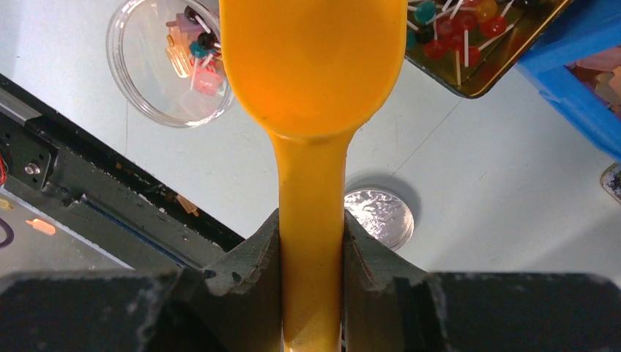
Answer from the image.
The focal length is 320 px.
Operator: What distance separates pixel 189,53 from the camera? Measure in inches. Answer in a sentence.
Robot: From the lens, pixel 189,53 is about 10.4 in away.
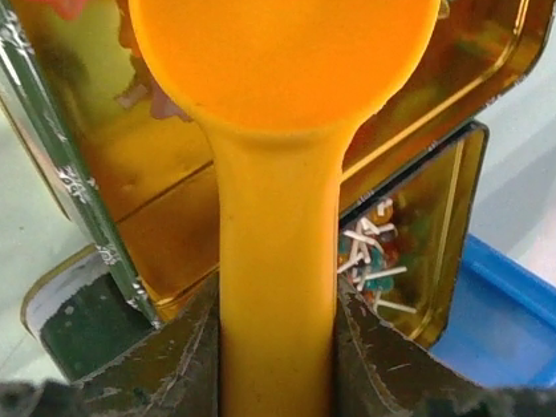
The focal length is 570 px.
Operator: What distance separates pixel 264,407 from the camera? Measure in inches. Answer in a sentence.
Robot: From the lens, pixel 264,407 is about 4.1 in away.
